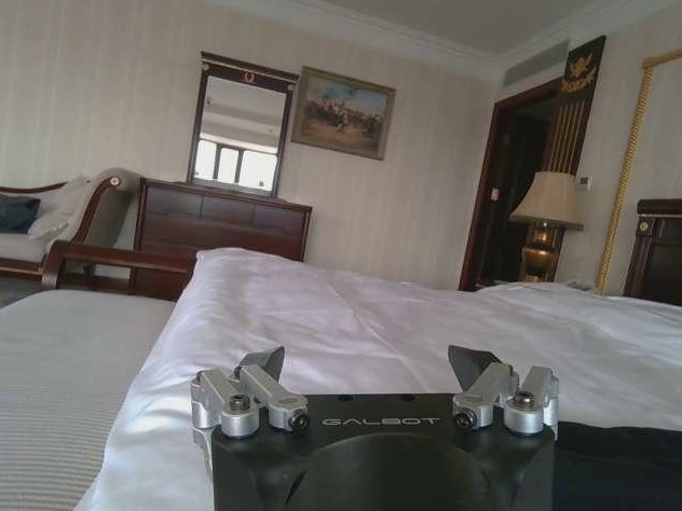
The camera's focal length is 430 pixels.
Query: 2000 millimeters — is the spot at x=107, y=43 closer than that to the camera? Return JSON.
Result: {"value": false}
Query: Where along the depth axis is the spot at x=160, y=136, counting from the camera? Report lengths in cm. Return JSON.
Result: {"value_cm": 328.0}
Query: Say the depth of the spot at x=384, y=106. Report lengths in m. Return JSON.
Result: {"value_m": 3.652}
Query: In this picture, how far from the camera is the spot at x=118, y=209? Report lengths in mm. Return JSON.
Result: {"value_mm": 2932}
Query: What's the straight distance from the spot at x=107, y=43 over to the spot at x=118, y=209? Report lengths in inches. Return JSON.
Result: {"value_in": 49.9}
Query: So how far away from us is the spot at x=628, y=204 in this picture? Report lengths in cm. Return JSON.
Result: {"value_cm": 236.5}
